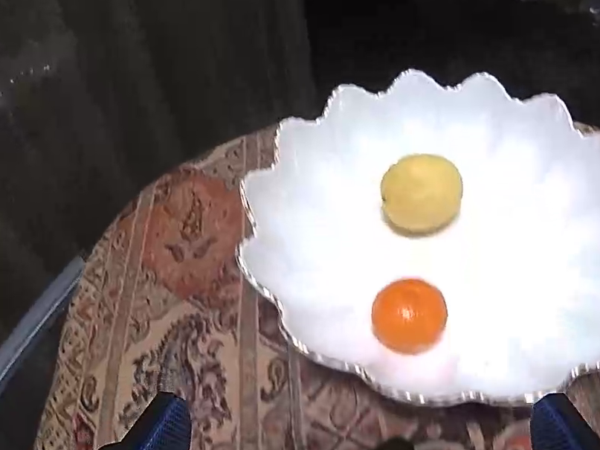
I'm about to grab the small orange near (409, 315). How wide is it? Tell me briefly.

Best guess: 4 cm.

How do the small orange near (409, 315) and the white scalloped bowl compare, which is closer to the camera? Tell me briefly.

The small orange.

